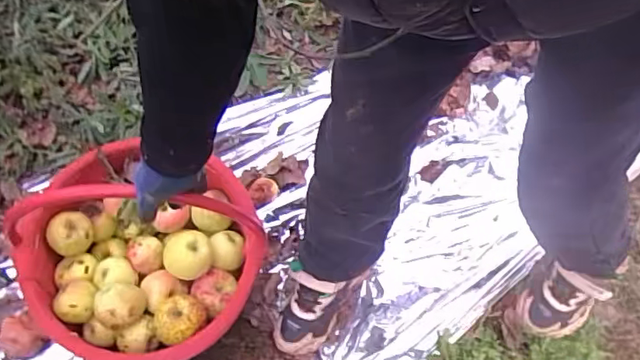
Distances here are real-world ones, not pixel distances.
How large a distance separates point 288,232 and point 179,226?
0.771ft

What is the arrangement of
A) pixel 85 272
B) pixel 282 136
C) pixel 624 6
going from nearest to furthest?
pixel 624 6 → pixel 85 272 → pixel 282 136

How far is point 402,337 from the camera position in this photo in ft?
3.097

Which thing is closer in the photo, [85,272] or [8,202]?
[85,272]

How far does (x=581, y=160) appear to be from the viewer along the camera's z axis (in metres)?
0.606

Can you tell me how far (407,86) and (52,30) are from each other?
3.183 feet

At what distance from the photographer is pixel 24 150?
41.40 inches

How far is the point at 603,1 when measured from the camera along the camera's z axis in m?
0.274

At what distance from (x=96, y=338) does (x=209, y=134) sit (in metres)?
0.486

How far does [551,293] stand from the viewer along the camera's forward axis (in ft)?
3.134

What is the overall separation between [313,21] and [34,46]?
646mm

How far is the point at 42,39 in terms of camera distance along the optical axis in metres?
1.207

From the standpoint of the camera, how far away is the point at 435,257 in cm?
102.8

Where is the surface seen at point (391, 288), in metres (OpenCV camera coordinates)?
(0.135, 0.203, 0.997)

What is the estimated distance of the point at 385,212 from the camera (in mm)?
756

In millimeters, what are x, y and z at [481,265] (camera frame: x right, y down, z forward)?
(311, 165, 1021)

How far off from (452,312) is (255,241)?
384 millimetres

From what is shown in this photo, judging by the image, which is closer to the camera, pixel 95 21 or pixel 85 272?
pixel 85 272

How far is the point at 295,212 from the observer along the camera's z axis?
1128mm

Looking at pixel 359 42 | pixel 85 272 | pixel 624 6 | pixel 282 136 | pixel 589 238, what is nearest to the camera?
pixel 624 6

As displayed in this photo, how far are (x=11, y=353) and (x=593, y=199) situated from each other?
94.3 cm

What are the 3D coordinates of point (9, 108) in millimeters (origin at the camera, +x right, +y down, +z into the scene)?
(-642, -149, 1100)

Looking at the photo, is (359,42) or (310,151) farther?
(310,151)
